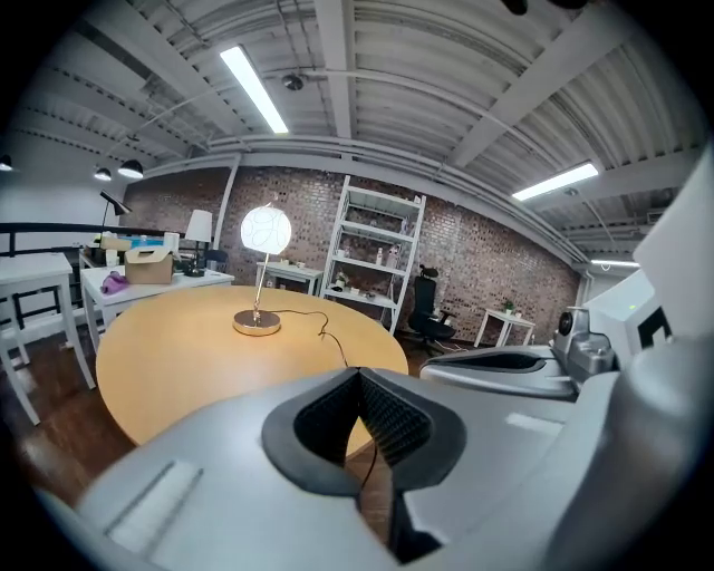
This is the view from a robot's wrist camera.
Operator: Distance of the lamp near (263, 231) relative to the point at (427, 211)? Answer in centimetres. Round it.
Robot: 272 cm.
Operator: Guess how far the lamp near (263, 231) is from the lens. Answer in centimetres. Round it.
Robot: 36 cm.
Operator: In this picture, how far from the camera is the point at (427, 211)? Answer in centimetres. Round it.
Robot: 245 cm.
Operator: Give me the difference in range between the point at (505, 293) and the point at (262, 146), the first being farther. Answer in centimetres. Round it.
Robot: 57 cm.
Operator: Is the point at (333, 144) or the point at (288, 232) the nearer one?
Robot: The point at (288, 232).
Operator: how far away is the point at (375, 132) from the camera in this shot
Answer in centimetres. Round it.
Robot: 199 cm.
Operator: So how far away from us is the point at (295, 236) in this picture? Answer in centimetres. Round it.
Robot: 254 cm.
